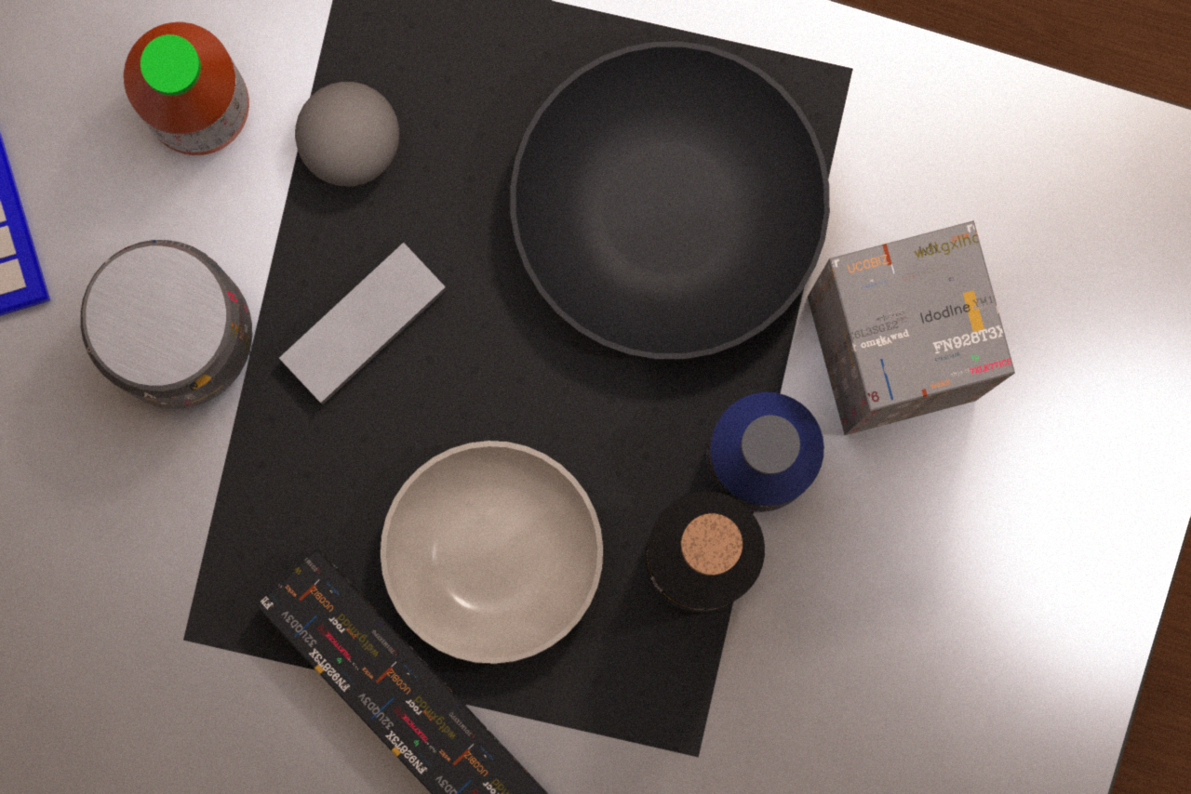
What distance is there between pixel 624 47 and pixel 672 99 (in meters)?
0.047

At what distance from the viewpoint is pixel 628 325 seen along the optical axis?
2298mm

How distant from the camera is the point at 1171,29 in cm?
314.6

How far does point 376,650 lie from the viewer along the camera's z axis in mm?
2273

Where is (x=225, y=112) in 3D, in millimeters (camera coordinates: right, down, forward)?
(-196, -151, 2240)

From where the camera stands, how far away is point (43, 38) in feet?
7.648

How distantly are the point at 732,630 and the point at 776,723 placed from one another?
0.184 feet

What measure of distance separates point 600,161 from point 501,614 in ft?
0.834

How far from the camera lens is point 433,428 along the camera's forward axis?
231.7 centimetres

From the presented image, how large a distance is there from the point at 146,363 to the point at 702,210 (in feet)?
1.068

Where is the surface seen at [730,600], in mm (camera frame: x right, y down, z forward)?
(69, 104, 2170)

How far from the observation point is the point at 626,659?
7.575ft

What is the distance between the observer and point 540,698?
7.570 ft

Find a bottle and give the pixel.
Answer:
(186,88)

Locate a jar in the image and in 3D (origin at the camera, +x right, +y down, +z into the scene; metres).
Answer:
(166, 324), at (-0.224, -0.038, 2.208)

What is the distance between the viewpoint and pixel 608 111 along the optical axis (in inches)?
91.10
